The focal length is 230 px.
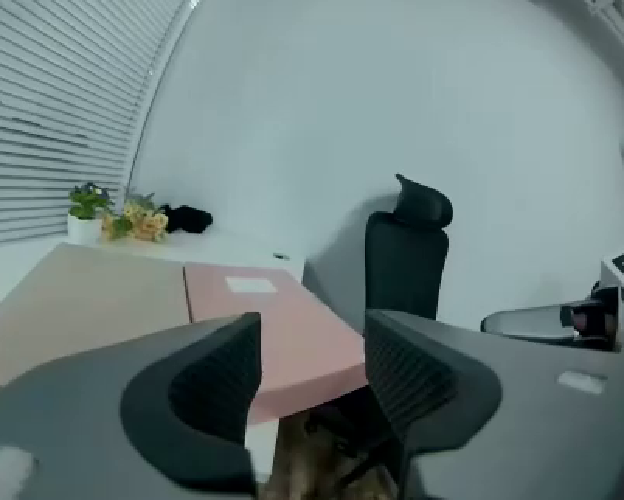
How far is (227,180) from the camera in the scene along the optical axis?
91.6 cm

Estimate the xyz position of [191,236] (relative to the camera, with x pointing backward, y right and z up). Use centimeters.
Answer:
(-78.7, -42.6, 3.4)

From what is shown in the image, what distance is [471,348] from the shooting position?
0.238ft

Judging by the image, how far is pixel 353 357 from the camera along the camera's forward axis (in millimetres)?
316

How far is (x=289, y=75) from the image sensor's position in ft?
2.641

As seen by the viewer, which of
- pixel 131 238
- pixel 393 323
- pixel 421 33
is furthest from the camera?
pixel 421 33

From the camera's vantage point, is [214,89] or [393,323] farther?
[214,89]

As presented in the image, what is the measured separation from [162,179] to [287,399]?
0.890 meters

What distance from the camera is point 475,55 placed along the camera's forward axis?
0.764 metres

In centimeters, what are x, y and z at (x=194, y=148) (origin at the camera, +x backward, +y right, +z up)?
(-87.7, -51.0, 41.6)

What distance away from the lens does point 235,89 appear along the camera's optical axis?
32.08 inches

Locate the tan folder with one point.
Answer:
[76,306]

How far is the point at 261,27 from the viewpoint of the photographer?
74.1 centimetres

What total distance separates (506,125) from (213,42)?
1464 millimetres

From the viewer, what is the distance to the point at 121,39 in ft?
1.205

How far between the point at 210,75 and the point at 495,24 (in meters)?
1.597

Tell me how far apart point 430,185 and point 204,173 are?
3.223ft

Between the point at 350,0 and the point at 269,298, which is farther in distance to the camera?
the point at 350,0
